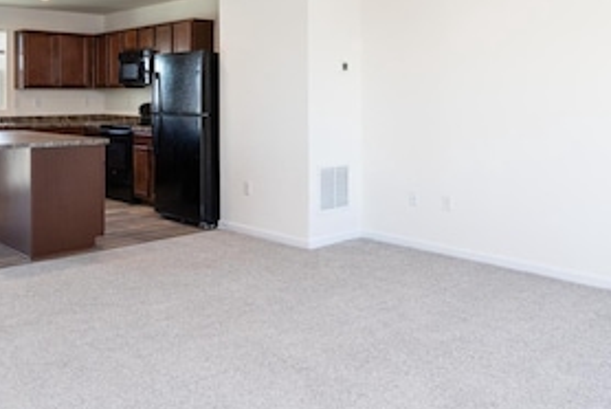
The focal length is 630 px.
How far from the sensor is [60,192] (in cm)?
507

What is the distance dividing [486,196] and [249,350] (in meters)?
2.54

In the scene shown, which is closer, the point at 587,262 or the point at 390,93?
the point at 587,262

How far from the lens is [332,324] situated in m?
3.76

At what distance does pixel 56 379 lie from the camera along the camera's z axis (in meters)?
2.97

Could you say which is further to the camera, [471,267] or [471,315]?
[471,267]

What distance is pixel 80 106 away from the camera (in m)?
8.86

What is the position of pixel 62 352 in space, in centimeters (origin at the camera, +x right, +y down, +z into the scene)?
(-122, 72, 325)

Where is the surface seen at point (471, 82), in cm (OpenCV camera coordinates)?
(130, -98, 501)

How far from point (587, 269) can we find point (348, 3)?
9.32 feet

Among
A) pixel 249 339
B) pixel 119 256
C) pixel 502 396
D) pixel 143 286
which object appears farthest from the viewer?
pixel 119 256

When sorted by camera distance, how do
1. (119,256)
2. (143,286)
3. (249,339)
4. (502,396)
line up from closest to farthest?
(502,396), (249,339), (143,286), (119,256)

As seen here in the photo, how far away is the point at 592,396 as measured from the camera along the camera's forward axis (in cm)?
296

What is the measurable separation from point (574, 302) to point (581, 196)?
79cm

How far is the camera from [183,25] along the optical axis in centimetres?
677

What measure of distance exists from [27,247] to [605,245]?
4.23 metres

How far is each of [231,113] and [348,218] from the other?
1479 mm

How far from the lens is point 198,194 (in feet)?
20.4

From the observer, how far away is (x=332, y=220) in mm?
5692

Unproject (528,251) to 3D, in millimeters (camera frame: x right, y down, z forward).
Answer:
(1632, 311, 4929)

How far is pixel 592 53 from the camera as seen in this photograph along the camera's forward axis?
4.36 m

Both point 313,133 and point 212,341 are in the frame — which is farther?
point 313,133

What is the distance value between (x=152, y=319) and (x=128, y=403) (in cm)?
99
